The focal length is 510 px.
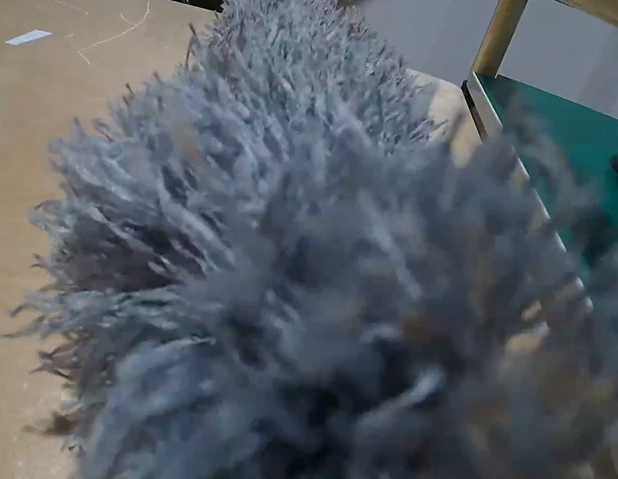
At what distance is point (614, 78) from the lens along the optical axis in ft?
4.364

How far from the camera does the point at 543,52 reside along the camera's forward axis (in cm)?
144.1

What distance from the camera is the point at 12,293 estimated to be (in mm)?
158

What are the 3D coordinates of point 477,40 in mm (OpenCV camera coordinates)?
(489, -587, 1453)

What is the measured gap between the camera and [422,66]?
4.972 ft

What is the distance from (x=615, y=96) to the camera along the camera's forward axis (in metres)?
1.320

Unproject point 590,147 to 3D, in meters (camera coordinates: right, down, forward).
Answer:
(0.236, -0.079, 0.410)

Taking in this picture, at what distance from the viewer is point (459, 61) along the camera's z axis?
149.3 cm

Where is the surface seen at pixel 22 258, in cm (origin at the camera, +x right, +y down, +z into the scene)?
(-10.2, 0.6, 17.3)

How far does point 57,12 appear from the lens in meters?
0.434

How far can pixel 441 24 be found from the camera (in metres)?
1.448

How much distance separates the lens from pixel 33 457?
11.6 centimetres
